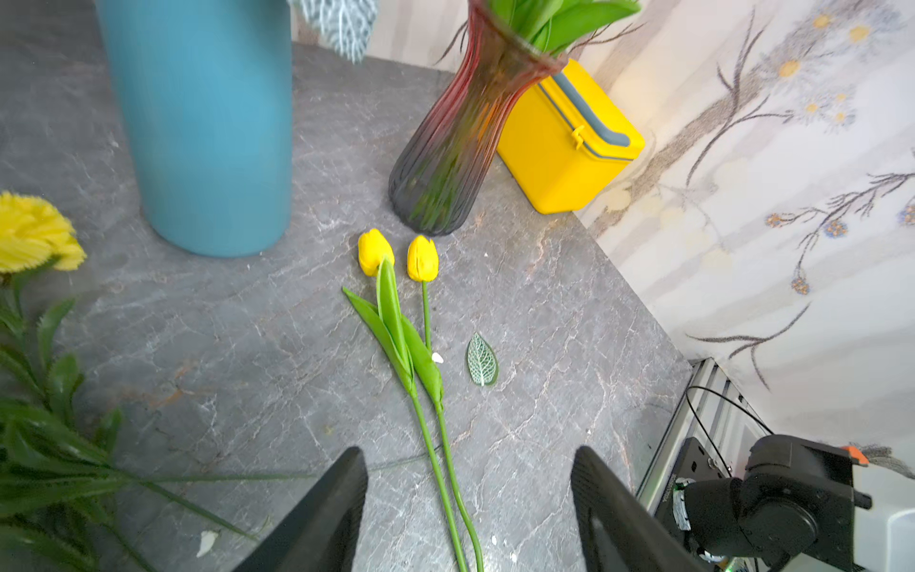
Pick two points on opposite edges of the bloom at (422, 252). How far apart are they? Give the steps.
True size ≈ 4.4 cm
Edge pixels: (422, 236), (422, 281)
Size in pixels = 281 - 236 = 45 px
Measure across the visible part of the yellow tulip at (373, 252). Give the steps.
True size ≈ 3.2 cm
Edge pixels: (358, 260), (389, 244)
Size in pixels = √((389 - 358)² + (260 - 244)²) = 35 px
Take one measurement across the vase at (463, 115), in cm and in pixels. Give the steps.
True size ≈ 20.1 cm
Edge pixels: (399, 217), (515, 34)
Size in pixels = √((515 - 399)² + (217 - 34)²) = 217 px
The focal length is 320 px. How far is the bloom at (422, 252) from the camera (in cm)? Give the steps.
Distance from the camera = focal length · true size / size in pixels = 320 · 4.4 / 45 = 31.3 cm
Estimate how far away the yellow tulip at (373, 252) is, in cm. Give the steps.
Distance from the camera = focal length · true size / size in pixels = 320 · 3.2 / 35 = 29.3 cm
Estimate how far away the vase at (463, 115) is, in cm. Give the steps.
Distance from the camera = focal length · true size / size in pixels = 320 · 20.1 / 217 = 29.6 cm
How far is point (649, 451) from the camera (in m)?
0.391
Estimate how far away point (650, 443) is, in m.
0.399
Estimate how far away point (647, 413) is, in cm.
42.5
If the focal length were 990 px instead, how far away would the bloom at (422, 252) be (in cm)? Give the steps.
Distance from the camera = focal length · true size / size in pixels = 990 · 4.4 / 45 = 96.8 cm
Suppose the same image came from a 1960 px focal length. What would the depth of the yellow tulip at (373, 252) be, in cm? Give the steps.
Distance from the camera = focal length · true size / size in pixels = 1960 · 3.2 / 35 = 179.2 cm
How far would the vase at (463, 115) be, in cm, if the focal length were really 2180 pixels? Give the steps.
Distance from the camera = focal length · true size / size in pixels = 2180 · 20.1 / 217 = 201.9 cm
